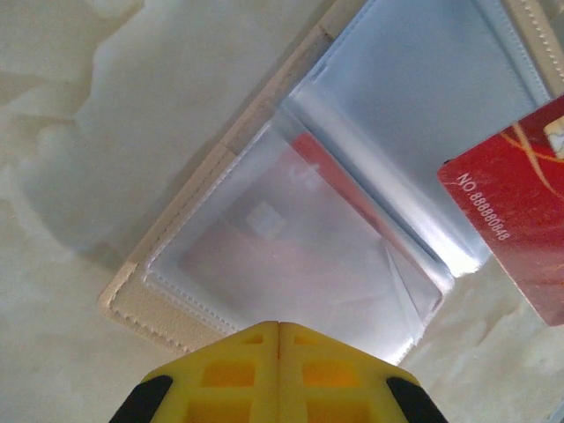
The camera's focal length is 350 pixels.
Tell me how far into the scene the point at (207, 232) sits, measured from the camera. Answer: 101 mm
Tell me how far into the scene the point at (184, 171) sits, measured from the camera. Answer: 99 mm
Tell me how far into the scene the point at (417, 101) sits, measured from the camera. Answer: 108 mm
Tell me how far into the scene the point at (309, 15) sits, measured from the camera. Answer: 99 mm
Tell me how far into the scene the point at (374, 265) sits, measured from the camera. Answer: 119 mm
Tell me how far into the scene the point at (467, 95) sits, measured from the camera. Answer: 112 mm
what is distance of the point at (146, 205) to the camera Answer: 99 mm
